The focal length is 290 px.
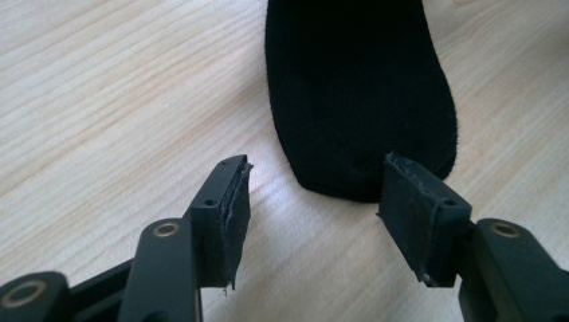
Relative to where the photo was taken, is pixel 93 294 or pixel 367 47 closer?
pixel 93 294

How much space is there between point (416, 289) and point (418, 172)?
5.1 centimetres

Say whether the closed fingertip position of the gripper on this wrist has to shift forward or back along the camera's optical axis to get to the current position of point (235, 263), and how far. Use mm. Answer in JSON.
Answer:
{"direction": "back", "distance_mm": 35}

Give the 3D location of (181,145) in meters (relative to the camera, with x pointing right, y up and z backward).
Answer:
(-0.046, 0.007, -0.129)

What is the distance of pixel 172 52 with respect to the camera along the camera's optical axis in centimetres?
14.9

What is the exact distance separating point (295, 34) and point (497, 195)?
4.52 inches

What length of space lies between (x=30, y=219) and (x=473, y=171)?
0.184 metres

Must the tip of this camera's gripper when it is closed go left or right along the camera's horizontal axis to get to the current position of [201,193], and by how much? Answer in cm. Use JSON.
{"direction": "left", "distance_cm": 3.1}

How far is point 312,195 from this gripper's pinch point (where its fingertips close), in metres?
0.007

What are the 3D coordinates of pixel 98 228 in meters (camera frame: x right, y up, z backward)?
(-0.074, -0.027, -0.115)

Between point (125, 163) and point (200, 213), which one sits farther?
point (125, 163)

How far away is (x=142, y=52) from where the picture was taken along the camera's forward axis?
149 millimetres

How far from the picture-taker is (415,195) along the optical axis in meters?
0.076

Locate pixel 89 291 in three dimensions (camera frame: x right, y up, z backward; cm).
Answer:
(-4.0, -2.7, -5.9)

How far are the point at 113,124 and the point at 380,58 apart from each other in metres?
0.127

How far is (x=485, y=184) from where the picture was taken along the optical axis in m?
0.122

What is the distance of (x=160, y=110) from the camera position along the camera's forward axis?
5.34 inches

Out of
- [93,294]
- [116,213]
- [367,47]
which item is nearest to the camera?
[93,294]

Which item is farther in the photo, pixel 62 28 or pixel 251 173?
pixel 62 28

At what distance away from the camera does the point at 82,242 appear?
4.44 inches

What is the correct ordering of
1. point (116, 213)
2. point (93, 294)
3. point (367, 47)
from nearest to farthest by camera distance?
point (93, 294) < point (116, 213) < point (367, 47)

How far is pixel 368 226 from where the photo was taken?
115mm

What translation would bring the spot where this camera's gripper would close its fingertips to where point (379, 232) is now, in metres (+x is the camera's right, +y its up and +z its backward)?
(0.027, -0.021, 0.000)

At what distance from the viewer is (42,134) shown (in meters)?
0.131

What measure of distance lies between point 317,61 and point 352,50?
0.063 feet

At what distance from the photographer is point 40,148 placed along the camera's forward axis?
0.421 feet
